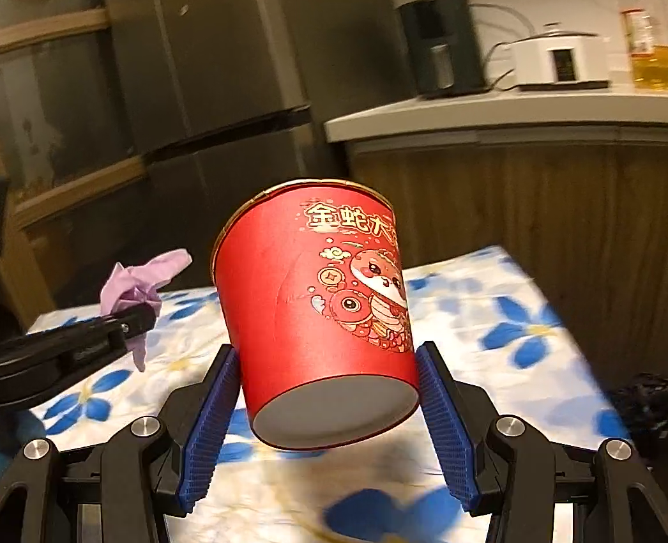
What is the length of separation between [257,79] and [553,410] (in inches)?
32.27

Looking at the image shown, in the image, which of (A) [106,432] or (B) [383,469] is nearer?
(B) [383,469]

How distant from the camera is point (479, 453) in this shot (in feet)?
0.224

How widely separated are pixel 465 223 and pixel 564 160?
0.863 ft

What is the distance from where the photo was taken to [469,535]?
0.521 ft

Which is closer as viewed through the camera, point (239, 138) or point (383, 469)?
point (383, 469)

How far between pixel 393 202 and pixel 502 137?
30.7cm

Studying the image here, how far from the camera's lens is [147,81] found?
3.229ft

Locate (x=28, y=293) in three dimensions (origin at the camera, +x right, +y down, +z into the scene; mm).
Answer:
(-962, 80, 948)

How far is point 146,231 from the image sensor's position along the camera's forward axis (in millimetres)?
1338

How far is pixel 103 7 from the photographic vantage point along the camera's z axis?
3.276 ft

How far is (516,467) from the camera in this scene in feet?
0.198

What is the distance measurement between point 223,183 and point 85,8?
958 millimetres

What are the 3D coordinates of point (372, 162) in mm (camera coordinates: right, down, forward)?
(90, -252, 878)

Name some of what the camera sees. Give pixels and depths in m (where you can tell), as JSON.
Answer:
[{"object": "oil bottle", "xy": [652, 36]}, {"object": "fridge", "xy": [230, 42], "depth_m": 0.757}, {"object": "red paper cup", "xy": [323, 323], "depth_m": 0.102}, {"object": "glove", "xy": [144, 278], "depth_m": 0.246}, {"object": "wooden counter", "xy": [556, 119], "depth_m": 0.593}]

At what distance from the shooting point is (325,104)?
2.851 ft

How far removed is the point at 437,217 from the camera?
2.798 ft

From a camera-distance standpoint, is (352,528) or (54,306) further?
(54,306)
